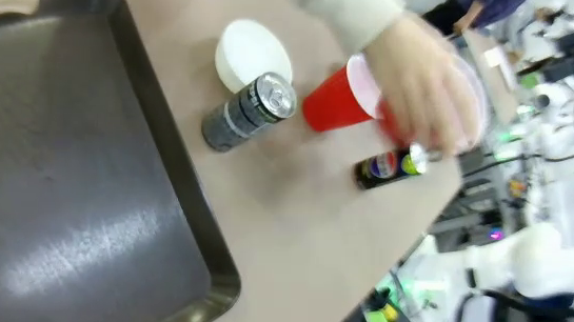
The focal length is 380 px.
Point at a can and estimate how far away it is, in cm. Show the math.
Location: (266, 101)
Edges: (237, 93), (258, 132)
Size in pixels = √((258 - 237)² + (132 - 93)²) = 44 px
Actual size ≈ 4.6 cm
Depth = focal length × actual size / size in pixels = 380 × 4.6 / 44 = 39.7 cm
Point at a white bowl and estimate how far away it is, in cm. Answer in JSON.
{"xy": [248, 54], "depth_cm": 45.7}
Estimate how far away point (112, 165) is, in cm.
36.4
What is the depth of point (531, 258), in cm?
65.8
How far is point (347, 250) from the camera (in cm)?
56.0
